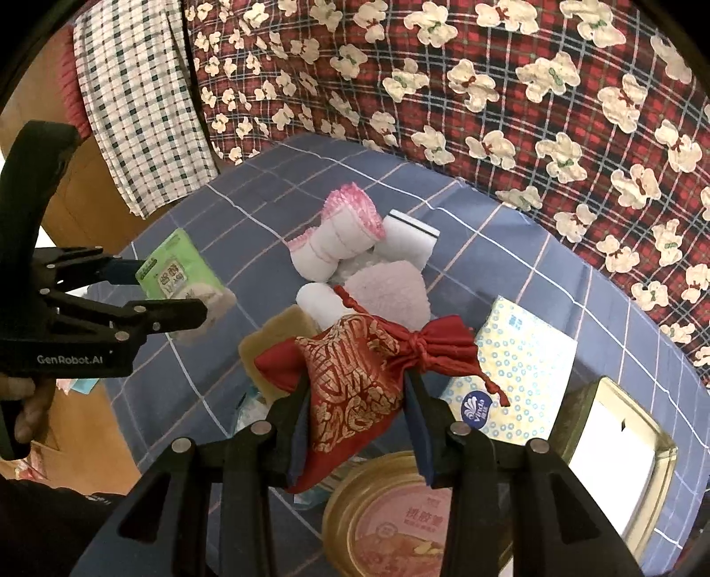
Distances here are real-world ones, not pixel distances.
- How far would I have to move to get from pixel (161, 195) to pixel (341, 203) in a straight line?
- around 985mm
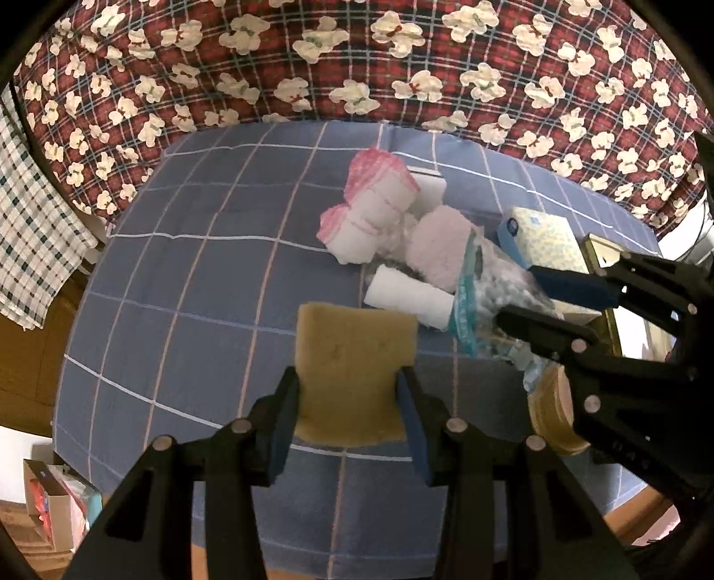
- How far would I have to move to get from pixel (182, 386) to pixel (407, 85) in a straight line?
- around 472mm
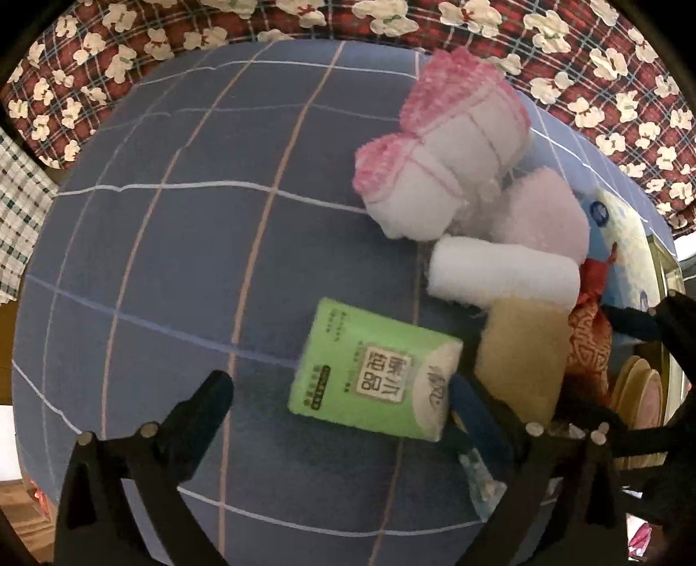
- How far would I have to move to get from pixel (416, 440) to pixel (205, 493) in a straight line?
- around 121mm
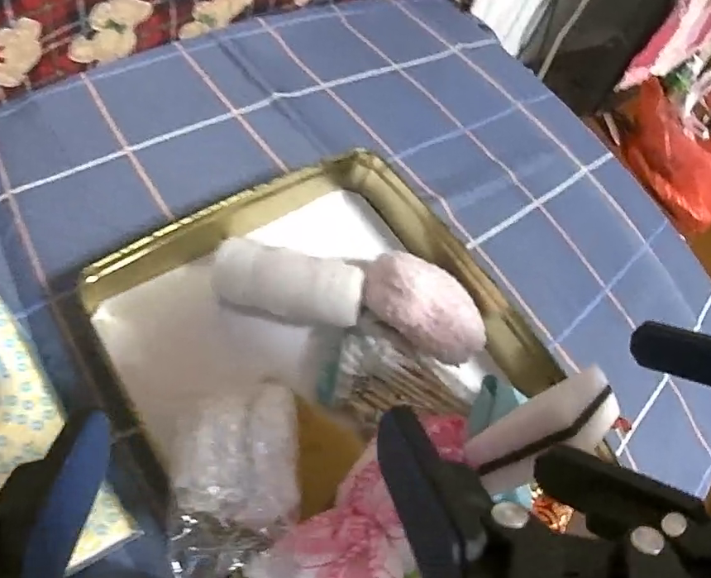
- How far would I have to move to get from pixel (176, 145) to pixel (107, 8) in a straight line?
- around 142mm
